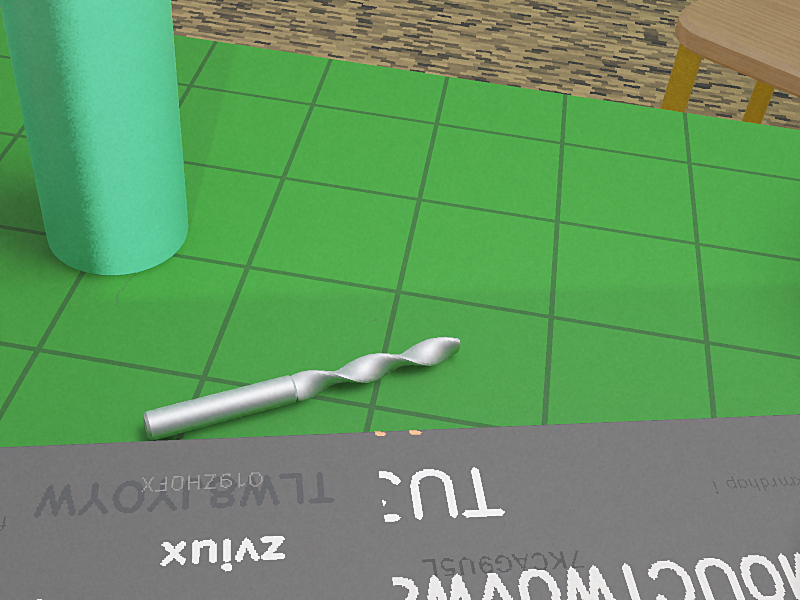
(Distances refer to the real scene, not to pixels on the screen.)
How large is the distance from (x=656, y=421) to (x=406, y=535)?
0.050 meters

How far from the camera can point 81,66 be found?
8.02 inches

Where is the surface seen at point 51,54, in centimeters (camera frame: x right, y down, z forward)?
(-6.9, -4.9, 20.2)

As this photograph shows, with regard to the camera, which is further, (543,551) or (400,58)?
(400,58)

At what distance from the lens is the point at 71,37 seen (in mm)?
199

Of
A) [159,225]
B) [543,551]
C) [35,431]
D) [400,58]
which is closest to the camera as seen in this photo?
[543,551]

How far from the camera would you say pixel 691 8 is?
1.122 meters

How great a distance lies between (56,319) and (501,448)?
4.56 inches

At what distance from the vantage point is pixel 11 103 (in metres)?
0.292

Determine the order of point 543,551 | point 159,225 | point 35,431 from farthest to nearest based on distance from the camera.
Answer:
point 159,225 → point 35,431 → point 543,551

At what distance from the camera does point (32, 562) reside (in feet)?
0.478

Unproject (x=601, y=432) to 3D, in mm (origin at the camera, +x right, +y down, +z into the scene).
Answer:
(34, 22, 172)

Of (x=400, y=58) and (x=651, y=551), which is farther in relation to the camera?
(x=400, y=58)

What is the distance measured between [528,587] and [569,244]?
0.434 ft

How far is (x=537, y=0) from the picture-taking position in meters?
2.101

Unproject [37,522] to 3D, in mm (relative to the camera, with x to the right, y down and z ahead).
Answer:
(-53, 33, 150)

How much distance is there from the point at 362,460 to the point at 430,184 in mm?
131

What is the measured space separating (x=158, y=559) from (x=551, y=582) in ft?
0.188

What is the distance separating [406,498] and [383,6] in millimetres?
1968

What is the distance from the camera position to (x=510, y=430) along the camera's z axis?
0.171 m

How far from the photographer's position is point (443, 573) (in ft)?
0.491

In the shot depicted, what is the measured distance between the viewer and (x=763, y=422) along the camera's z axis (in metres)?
0.176
